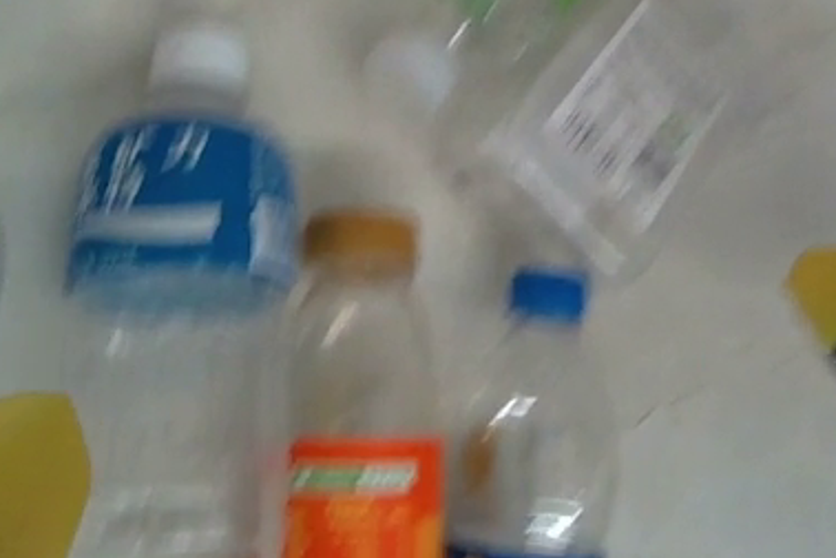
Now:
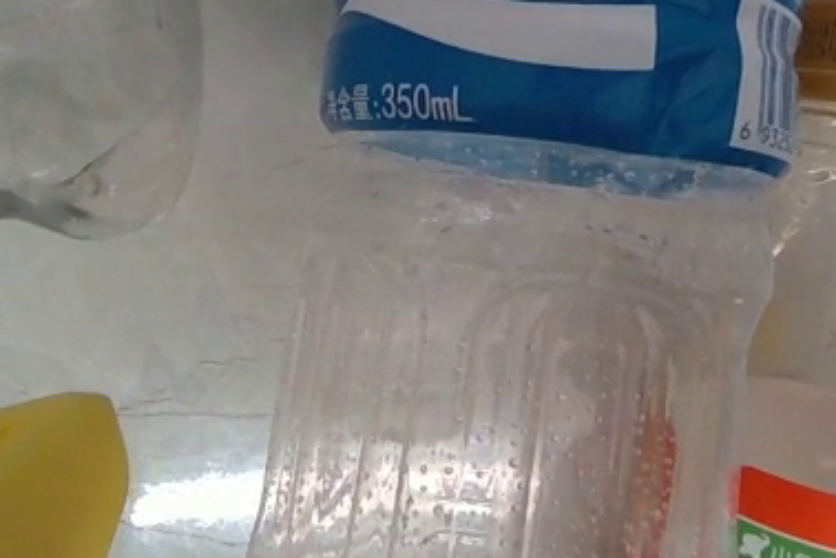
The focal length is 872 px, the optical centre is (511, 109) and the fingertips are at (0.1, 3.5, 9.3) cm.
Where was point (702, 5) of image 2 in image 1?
[236, 212]
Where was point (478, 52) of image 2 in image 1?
[140, 239]
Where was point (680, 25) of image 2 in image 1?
[226, 221]
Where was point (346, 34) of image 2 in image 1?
[79, 242]
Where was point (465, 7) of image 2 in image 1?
[134, 222]
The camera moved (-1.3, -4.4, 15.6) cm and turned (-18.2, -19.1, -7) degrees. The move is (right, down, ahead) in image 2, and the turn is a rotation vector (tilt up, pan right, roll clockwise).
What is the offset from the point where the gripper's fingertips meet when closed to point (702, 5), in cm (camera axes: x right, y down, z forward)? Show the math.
Same point in image 1: (236, 212)
Lens distortion: small
With the camera's turn undone = (236, 212) rotated by (18.2, 19.1, 7) degrees = (542, -84)
Parallax in x = 542 - 702 = -160 px
Pixels from centre = 542 - 511 = 31 px
Depth = (focal length × move right - pixels from centre × move ahead) / parallax = (872 × (-1.3) - 31 × 15.6) / (-160) = (-1133.6 - 483.6) / (-160) = -1617.2 / (-160) = 10.1 cm
Right of the camera = (x - centre x) × depth / focal length = (702 - 511) × 10.1 / 872 = 2.2 cm
Down from the camera = (y - centre y) × depth / focal length = (5 - 109) × 10.1 / 872 = -1.2 cm
From the fingertips = (right, down, depth) - fingertips = (2.2, -1.2, 10.1) - (0.1, 3.5, 9.3) = (2.1, -4.7, 0.8) cm
Between the fingers? no
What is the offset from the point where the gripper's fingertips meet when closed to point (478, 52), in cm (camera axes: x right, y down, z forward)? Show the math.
Same point in image 1: (140, 239)
Lens distortion: small
With the camera's turn undone = (140, 239) rotated by (18.2, 19.1, 7) degrees = (455, -68)
Parallax in y = -68 - 52 = -120 px
Pixels from centre = -68 - 109 = -177 px
Depth = (focal length × move down - pixels from centre × move ahead) / parallax = (872 × (-4.4) - (-177) × 15.6) / (-120) = (-3836.8 - (-2761.2)) / (-120) = -1075.6 / (-120) = 9.0 cm
Right of the camera = (x - centre x) × depth / focal length = (478 - 511) × 9.0 / 872 = -0.3 cm
Down from the camera = (y - centre y) × depth / focal length = (52 - 109) × 9.0 / 872 = -0.6 cm
From the fingertips = (right, down, depth) - fingertips = (-0.3, -0.6, 9.0) - (0.1, 3.5, 9.3) = (-0.4, -4.1, -0.3) cm
Between the fingers? no
